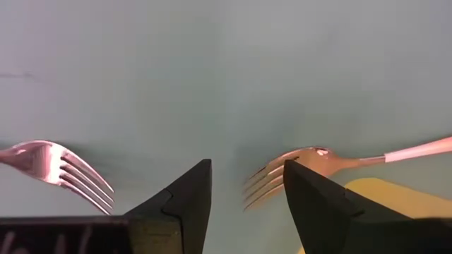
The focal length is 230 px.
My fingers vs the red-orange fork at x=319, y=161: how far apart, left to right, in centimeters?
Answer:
right: 3.9cm
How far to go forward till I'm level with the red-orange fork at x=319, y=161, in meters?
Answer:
approx. 0.012m
